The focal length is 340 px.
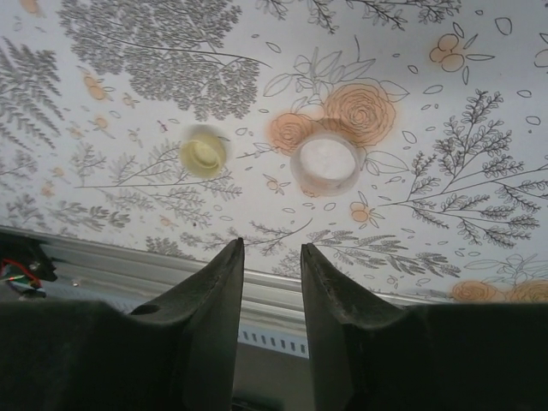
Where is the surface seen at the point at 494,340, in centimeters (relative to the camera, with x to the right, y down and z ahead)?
(2.1, 1.3, 3.2)

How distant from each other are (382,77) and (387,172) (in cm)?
5.8

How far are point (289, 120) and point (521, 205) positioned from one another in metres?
0.143

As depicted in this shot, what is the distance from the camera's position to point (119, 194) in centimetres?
29.5

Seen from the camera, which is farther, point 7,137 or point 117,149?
point 7,137

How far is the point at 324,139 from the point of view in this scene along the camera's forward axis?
190mm

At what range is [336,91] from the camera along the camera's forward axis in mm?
184

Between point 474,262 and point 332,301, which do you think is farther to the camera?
point 474,262

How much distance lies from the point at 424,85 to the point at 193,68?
13.0 centimetres

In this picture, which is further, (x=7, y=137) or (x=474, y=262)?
(x=7, y=137)

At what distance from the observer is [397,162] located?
0.199 meters

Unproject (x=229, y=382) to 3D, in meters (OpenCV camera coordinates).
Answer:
(-0.015, 0.058, 0.109)

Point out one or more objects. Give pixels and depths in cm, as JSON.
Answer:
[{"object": "pale yellow cap", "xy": [202, 152], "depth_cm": 23.8}, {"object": "white cap", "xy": [325, 163], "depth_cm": 20.1}]

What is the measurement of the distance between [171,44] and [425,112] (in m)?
0.148

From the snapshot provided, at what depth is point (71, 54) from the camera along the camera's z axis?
0.722ft

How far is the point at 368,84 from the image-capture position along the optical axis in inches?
6.95

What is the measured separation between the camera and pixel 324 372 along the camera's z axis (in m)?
0.080

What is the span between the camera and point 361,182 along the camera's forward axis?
21.5 cm
